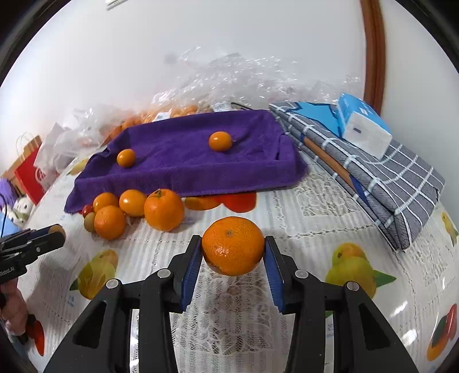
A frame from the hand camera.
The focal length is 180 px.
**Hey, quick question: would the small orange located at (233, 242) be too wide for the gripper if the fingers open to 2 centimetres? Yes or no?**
yes

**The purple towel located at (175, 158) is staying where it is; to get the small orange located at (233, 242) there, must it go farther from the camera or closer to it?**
farther

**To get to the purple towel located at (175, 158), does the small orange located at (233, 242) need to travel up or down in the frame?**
up

